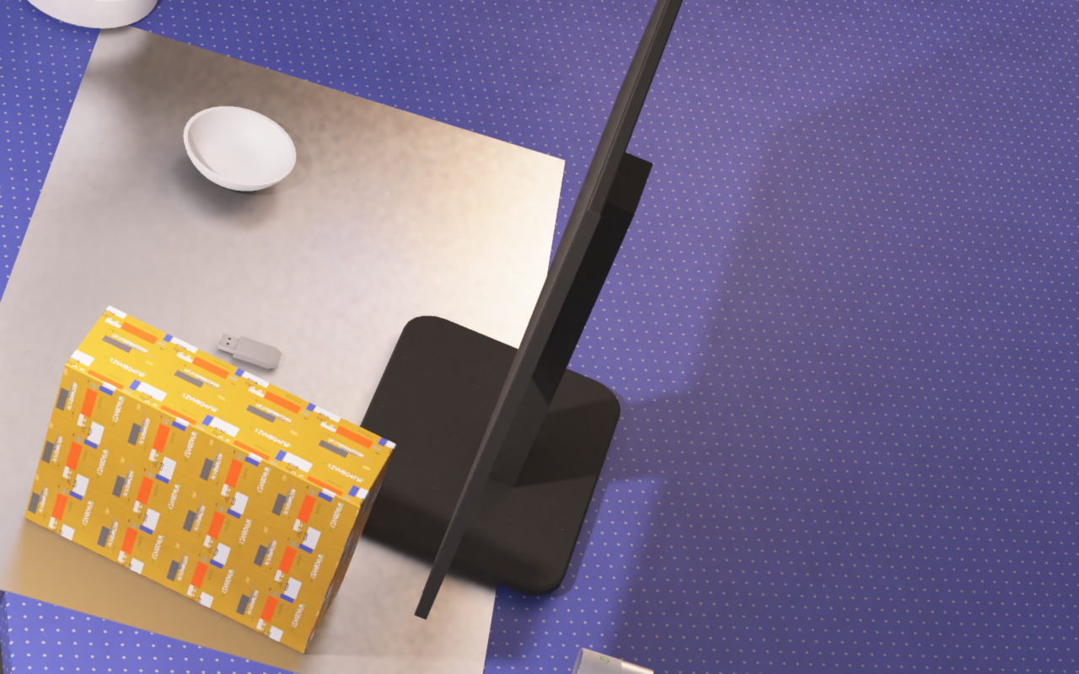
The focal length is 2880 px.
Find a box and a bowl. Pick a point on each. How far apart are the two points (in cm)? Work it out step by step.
Box: at (206, 478), depth ≈ 179.6 cm
Bowl: at (238, 147), depth ≈ 218.3 cm
Gap across the image ≈ 23.2 cm
Depth gap = 218.3 − 179.6 = 38.7 cm
Straight-line distance = √(gap across the image² + depth gap²) = √(23.2² + 38.7²) = 45.1 cm
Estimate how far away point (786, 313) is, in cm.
224.7
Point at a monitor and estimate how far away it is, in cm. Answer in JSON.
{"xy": [469, 375], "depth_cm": 207.7}
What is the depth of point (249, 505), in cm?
179.8
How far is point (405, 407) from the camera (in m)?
2.036
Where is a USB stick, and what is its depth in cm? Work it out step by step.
Location: (251, 350)
Edge pixels: (220, 340), (279, 360)
Span in the image = √((279 − 220)² + (360 − 340)²) = 62 px
Real span ≈ 4.4 cm
Depth = focal length × real span / span in the image = 2880 × 4.4 / 62 = 204.4 cm
